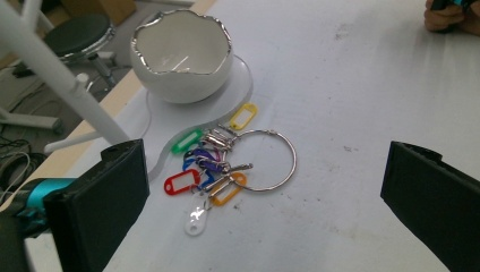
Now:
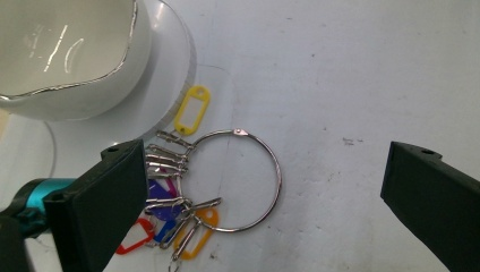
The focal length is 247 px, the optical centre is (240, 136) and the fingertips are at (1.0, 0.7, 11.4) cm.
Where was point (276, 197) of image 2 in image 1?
[290, 174]
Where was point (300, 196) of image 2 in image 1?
[308, 177]
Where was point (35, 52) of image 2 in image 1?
[164, 66]
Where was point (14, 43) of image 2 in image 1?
[158, 58]
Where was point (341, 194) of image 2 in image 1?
[338, 180]
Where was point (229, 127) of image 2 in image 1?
[266, 129]
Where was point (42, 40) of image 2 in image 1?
[170, 61]
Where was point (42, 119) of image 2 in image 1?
[154, 94]
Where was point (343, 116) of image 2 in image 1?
[346, 133]
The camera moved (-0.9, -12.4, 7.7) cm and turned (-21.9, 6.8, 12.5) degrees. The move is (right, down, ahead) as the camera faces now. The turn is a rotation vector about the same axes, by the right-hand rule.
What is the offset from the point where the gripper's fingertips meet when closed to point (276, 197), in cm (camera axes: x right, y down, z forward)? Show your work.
Match in image 1: (290, 174)
Lens distortion: small
Corrected for the turn = (290, 174) rotated by (21.9, -6.8, -12.5) degrees = (257, 70)
Parallax in y = 70 - 197 = -127 px
Pixels from centre = 70 - 136 = -66 px
Depth = (focal length * move down - pixels from centre * move ahead) / parallax = (247 * (-12.4) - (-66) * 7.7) / (-127) = (-3062.8 - (-508.2)) / (-127) = -2554.6 / (-127) = 20.1 cm
Right of the camera = (x - centre x) * depth / focal length = (276 - 240) * 20.1 / 247 = 2.9 cm
Down from the camera = (y - centre y) * depth / focal length = (197 - 136) * 20.1 / 247 = 5.0 cm
From the fingertips = (right, down, depth) - fingertips = (2.9, 5.0, 20.1) - (1.0, 0.7, 11.4) = (1.9, 4.3, 8.7) cm
Between the fingers? no
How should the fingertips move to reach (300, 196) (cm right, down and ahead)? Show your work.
Match in image 1: (308, 177)
Lens distortion: small
Corrected for the turn = (308, 177) rotated by (21.9, -6.8, -12.5) degrees = (275, 70)
Parallax in y = 70 - 196 = -126 px
Pixels from centre = 70 - 136 = -66 px
Depth = (focal length * move down - pixels from centre * move ahead) / parallax = (247 * (-12.4) - (-66) * 7.7) / (-126) = (-3062.8 - (-508.2)) / (-126) = -2554.6 / (-126) = 20.3 cm
Right of the camera = (x - centre x) * depth / focal length = (300 - 240) * 20.3 / 247 = 4.9 cm
Down from the camera = (y - centre y) * depth / focal length = (196 - 136) * 20.3 / 247 = 4.9 cm
From the fingertips = (right, down, depth) - fingertips = (4.9, 4.9, 20.3) - (1.0, 0.7, 11.4) = (3.9, 4.2, 8.9) cm
Between the fingers? no
